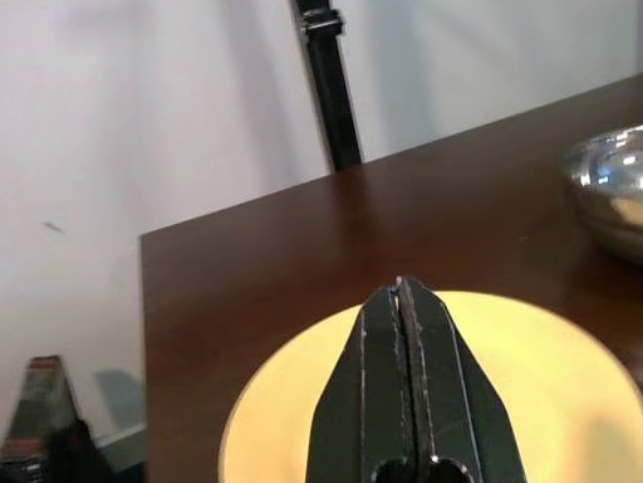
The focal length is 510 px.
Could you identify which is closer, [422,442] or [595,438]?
[422,442]

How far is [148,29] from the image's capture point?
778 mm

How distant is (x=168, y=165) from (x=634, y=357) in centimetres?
75.1

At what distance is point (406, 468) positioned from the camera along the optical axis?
6.6 centimetres

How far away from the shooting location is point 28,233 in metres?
0.835

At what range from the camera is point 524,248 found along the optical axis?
0.386 m

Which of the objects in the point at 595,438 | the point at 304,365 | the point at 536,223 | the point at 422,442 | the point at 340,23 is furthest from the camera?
the point at 340,23

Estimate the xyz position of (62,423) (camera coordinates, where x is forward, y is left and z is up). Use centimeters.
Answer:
(81.7, 40.3, -28.3)

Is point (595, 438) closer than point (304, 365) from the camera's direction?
Yes

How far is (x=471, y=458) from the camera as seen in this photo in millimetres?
65

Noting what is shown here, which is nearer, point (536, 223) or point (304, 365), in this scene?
point (304, 365)

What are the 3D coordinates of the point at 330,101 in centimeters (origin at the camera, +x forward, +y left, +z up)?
(73.0, -1.4, 20.3)

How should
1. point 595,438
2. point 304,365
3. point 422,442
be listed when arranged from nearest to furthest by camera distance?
1. point 422,442
2. point 595,438
3. point 304,365

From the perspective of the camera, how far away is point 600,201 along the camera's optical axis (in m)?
0.303

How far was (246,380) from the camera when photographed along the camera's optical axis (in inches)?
13.01

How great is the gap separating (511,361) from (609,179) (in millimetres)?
172

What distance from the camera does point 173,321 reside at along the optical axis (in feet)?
1.363

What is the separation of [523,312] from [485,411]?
0.245 m

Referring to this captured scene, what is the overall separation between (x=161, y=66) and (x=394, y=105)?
0.414m

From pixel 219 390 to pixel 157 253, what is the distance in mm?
246

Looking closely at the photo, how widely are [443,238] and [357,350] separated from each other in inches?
14.21

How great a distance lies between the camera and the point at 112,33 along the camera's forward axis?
765 millimetres

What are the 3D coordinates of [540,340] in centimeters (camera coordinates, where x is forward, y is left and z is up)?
(28.1, -12.5, -5.6)
